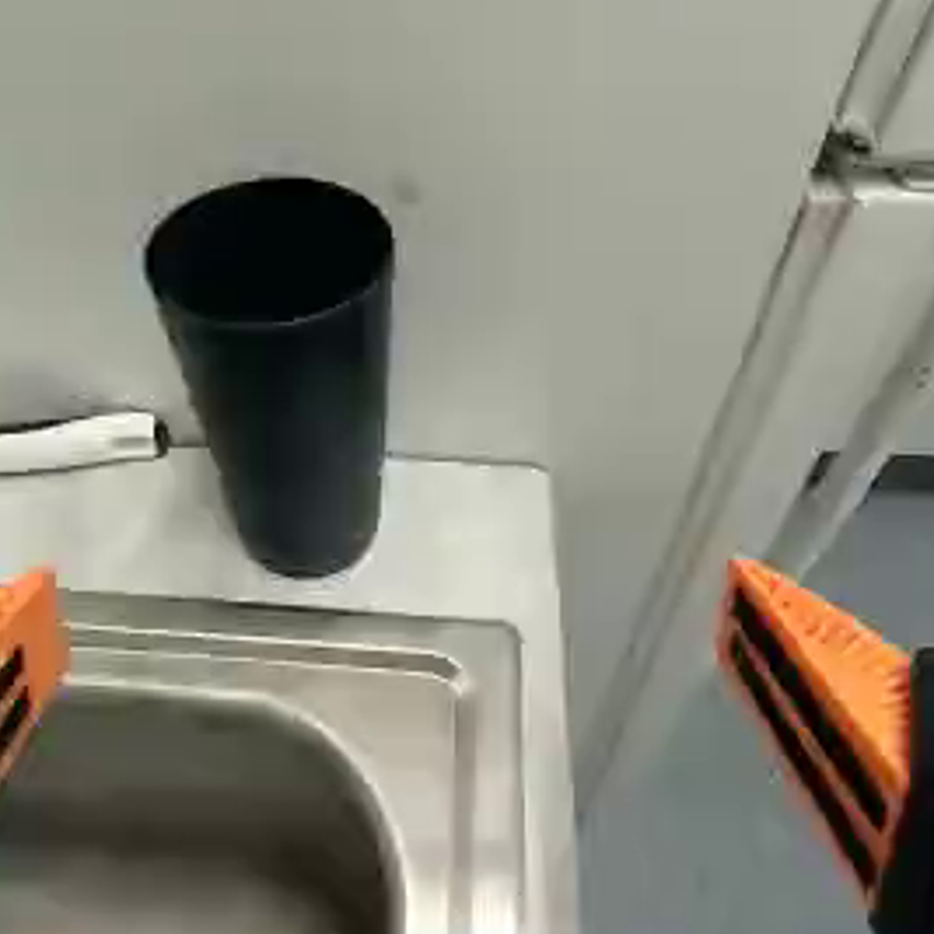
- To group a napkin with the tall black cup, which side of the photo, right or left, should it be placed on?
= left
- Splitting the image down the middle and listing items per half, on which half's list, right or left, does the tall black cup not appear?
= right
